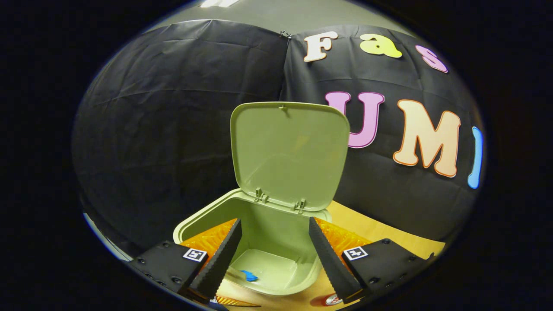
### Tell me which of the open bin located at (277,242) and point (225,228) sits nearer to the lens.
point (225,228)

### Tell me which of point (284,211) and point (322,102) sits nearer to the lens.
point (284,211)

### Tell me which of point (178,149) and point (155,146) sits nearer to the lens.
point (155,146)

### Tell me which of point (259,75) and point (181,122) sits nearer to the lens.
point (181,122)

